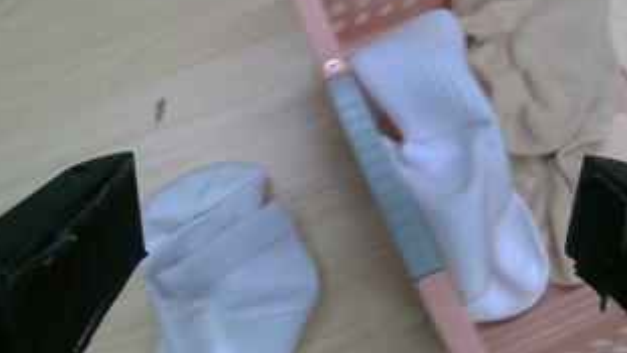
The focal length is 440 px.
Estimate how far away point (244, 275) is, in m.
0.21
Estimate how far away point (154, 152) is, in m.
0.25
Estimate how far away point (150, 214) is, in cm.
22.1
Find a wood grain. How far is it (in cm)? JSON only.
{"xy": [123, 9], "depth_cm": 28.2}
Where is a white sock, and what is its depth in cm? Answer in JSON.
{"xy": [448, 158], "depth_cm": 17.5}
